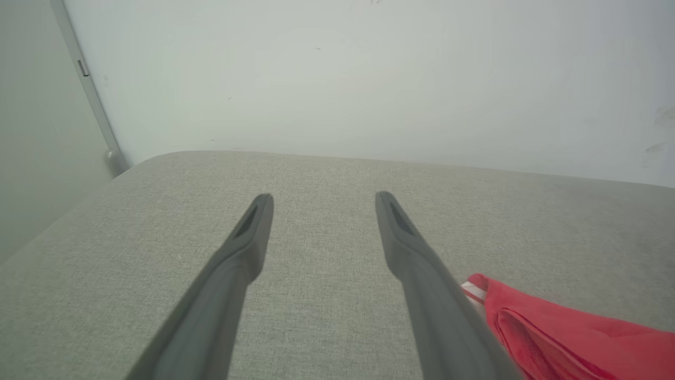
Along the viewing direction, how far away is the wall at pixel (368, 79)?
About 22.4in.
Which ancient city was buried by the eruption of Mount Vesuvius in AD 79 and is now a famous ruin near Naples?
Pompeii
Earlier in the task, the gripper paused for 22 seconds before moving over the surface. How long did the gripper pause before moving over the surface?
22 seconds
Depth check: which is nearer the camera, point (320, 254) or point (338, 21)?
I'd say point (320, 254).
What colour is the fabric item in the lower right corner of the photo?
The fabric item is mostly red.
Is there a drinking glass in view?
No, there is no drinking glass in view.
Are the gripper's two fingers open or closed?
Open
